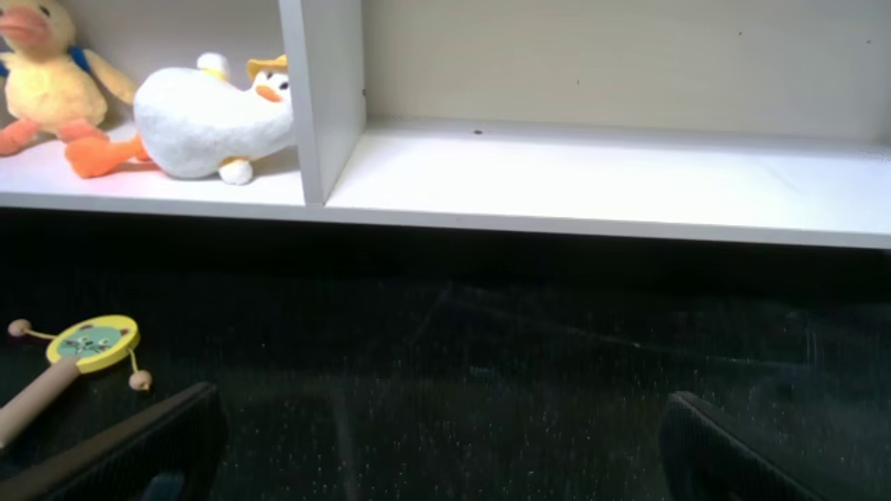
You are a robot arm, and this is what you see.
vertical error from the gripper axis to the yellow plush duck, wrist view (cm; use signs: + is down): -0.9
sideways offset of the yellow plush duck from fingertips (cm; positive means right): -31.5
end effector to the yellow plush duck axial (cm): 29.8
